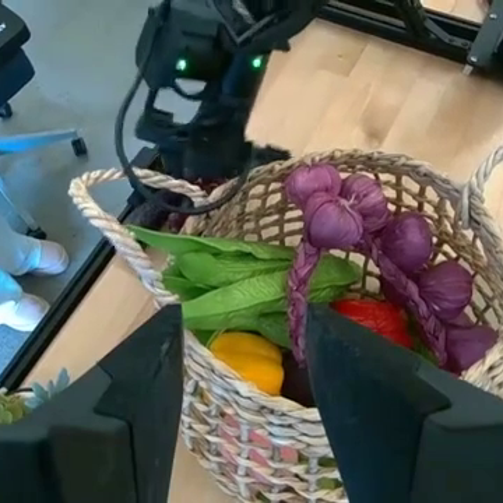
Query: Told to pick the object farther right in the photo, which should the robot choose: the tomato at pixel (376,315) or the yellow pepper at pixel (242,350)?
A) the yellow pepper B) the tomato
Result: B
Query: Cutting a strip off one side of this photo to lose the tomato at pixel (376,315) but keep the yellow pepper at pixel (242,350), which side should I cut, right or left?
A) left B) right
Result: B
